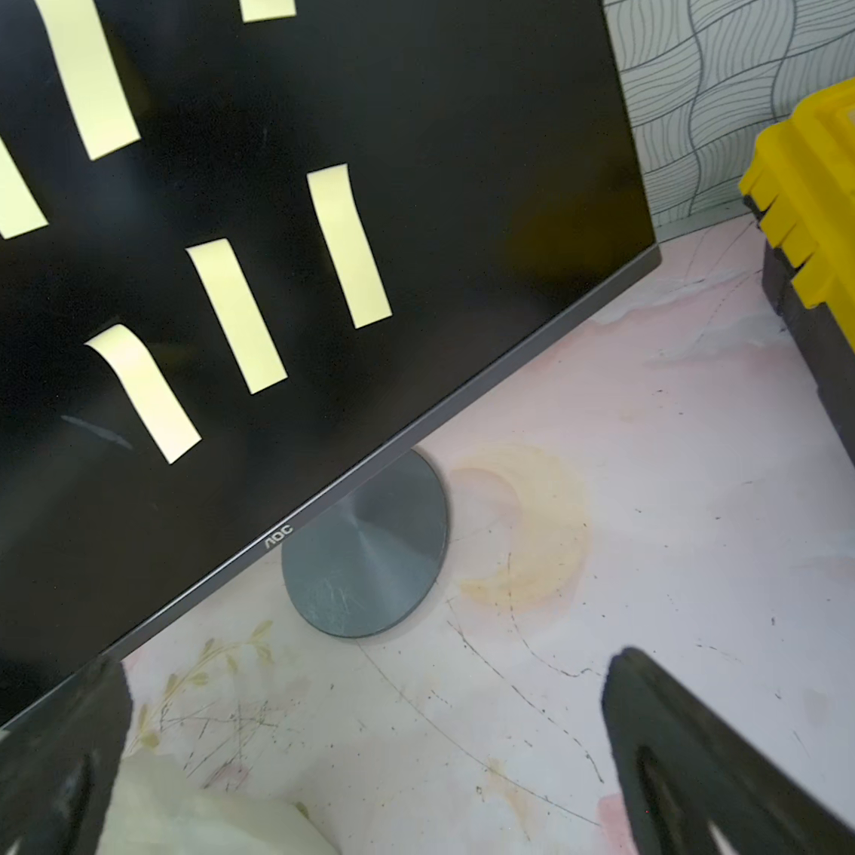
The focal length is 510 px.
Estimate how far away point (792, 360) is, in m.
0.44
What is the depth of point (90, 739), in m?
0.08
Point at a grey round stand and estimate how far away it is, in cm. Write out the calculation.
Location: (364, 558)
Opposite edges: (298, 609), (446, 506)
Span in the image = sqrt((446 - 298)^2 + (609 - 506)^2) = 180 px
Real span ≈ 18.7 cm
Distance = focal length * real span / span in the image = 510 * 18.7 / 180 = 53.0 cm
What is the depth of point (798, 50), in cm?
45.0
